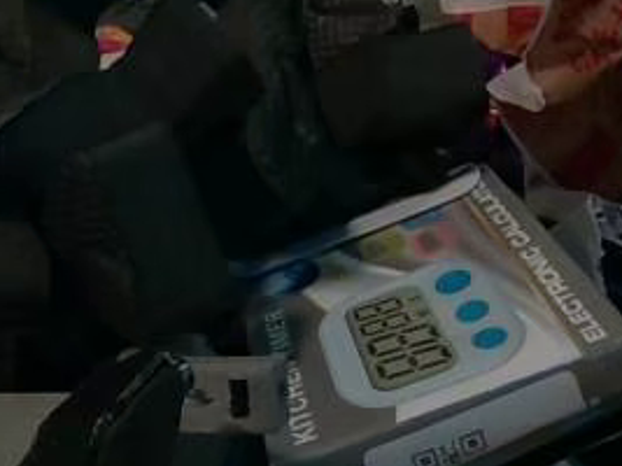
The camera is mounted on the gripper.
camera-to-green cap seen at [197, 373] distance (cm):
Not found
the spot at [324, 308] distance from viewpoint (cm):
19.4
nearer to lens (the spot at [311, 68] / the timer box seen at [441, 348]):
timer box seen at [441, 348]
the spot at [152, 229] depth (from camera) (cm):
16.2
